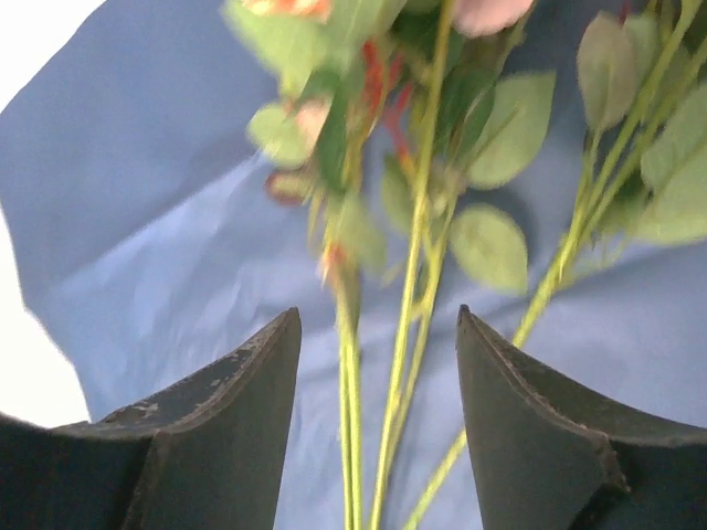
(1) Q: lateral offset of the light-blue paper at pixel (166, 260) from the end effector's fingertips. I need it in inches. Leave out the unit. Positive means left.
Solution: +5.5
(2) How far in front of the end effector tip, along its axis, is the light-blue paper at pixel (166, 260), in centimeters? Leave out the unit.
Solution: 11.9
